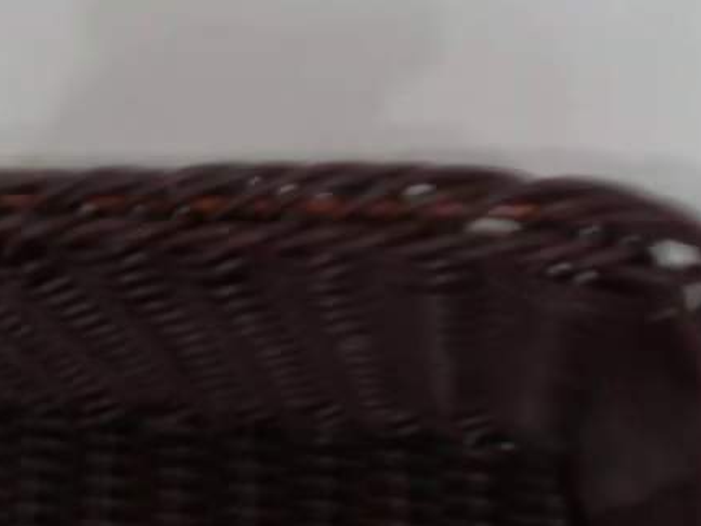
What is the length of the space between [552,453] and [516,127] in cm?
10.0

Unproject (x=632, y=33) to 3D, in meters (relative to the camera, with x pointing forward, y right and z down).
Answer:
(0.289, 0.084, -0.069)

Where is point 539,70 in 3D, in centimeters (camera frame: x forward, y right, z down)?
(29.2, 5.7, -5.8)

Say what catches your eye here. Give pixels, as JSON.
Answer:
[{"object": "black basket", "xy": [273, 369]}]

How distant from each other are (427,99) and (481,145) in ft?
0.07

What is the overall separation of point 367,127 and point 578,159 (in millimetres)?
65

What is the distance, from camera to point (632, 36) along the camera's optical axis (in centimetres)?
28.8

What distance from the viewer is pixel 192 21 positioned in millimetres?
319

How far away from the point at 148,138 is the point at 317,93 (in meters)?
0.06

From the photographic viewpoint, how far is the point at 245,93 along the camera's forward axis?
312mm

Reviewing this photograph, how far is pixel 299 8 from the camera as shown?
1.023ft

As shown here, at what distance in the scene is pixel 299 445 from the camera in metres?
0.31

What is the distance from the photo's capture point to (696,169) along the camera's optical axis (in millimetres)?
287

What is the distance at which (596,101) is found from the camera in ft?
0.95

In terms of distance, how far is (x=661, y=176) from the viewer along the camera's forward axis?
0.943 ft
